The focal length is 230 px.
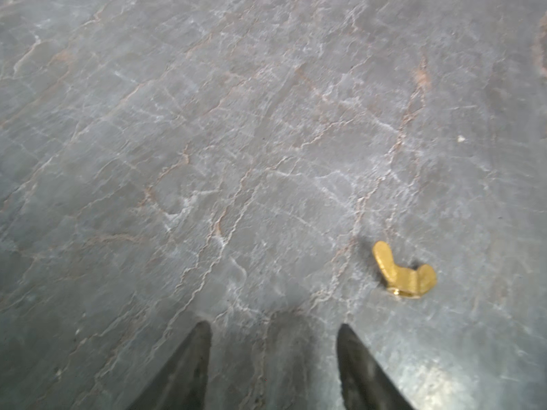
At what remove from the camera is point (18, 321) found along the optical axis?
105 millimetres

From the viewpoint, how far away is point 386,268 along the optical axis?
11.8cm

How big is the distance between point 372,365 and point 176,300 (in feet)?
0.29

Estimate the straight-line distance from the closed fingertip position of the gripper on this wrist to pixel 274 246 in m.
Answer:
0.04

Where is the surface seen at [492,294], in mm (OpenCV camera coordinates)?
(115, 44, 121)

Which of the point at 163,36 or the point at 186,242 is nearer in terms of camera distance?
the point at 186,242

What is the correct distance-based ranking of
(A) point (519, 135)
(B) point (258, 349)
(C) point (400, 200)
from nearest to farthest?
(B) point (258, 349) < (C) point (400, 200) < (A) point (519, 135)

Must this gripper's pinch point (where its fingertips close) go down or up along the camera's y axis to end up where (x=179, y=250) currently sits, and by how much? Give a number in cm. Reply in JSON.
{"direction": "up", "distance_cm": 2.7}

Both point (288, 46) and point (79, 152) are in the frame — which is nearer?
point (79, 152)

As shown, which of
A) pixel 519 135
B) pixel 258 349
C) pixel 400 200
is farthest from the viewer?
pixel 519 135

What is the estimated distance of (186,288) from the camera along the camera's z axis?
0.11m

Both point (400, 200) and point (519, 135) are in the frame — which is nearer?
point (400, 200)

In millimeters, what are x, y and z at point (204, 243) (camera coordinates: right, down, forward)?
(-37, 19, 123)

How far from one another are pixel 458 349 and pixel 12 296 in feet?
0.70

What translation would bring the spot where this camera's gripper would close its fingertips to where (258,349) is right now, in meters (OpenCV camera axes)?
(-0.006, 0.013, 0.010)

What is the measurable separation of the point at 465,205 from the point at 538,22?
0.747 feet

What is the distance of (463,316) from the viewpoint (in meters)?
0.12

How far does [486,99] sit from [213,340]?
24.3 cm

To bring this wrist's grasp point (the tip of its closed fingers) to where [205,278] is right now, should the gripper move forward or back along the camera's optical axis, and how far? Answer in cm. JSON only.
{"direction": "forward", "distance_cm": 2.0}

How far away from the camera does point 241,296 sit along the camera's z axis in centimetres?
11.4

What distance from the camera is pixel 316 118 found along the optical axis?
15.9 centimetres

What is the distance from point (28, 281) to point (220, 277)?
9.3 centimetres

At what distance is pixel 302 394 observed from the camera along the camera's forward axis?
101mm

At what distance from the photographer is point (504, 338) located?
11.4cm

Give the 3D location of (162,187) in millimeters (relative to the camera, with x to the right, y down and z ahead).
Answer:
(-65, -10, 133)

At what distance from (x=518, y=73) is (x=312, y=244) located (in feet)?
0.74

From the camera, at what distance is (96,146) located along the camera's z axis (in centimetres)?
14.1
